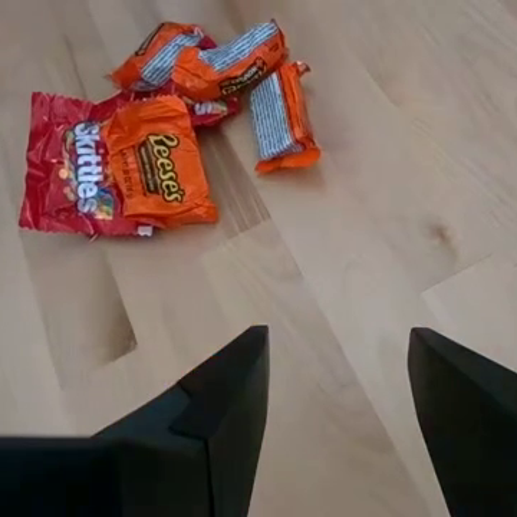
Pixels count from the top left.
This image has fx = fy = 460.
Query: Seen by the camera, which item is not farther left, the red shiny packet seen at (73, 203) or the orange packet seen at (287, 148)?
[A] the orange packet
[B] the red shiny packet
Result: [A] the orange packet
Query: Which way in the image would the red shiny packet seen at (73, 203) need to slide to cover the orange pack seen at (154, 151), right or left?
[A] left
[B] right
Result: [B] right
Query: If every pixel's x is replaced by the image width minus x, which side of the orange packet seen at (287, 148) does the orange pack land on, left or right?
[A] right
[B] left
Result: [A] right
